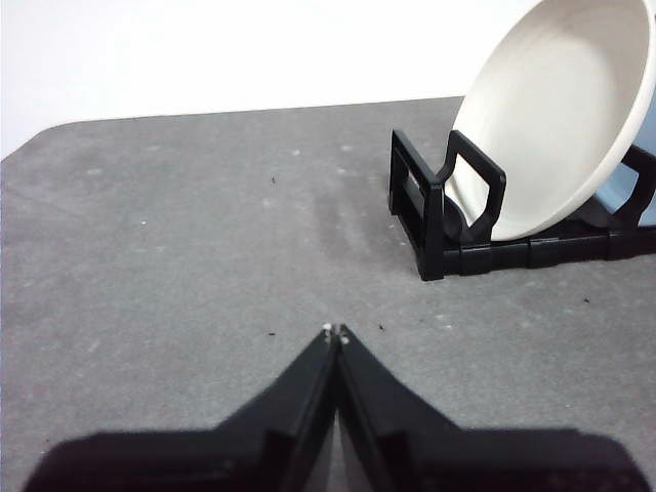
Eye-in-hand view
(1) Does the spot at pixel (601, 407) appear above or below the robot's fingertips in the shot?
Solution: below
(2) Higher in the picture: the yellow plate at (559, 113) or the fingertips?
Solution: the yellow plate at (559, 113)
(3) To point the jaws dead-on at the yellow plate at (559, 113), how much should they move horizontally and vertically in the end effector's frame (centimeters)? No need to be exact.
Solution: 17 centimeters to the right, then 4 centimeters up
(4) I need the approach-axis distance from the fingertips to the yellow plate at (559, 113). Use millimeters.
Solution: 254 millimeters
